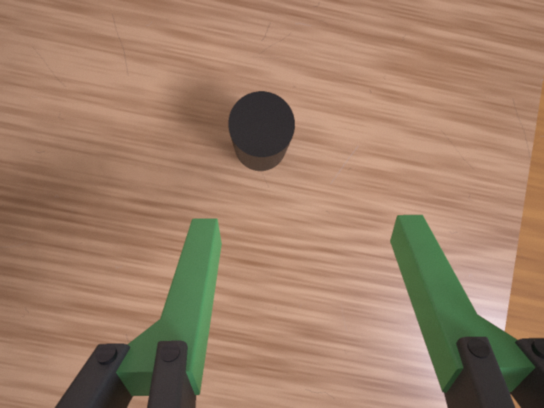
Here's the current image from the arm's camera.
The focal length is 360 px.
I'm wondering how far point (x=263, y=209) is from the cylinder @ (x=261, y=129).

around 6.2 cm

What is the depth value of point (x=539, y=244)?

around 23.1 cm

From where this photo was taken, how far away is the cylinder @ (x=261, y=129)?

around 17.6 cm

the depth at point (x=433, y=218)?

around 22.8 cm

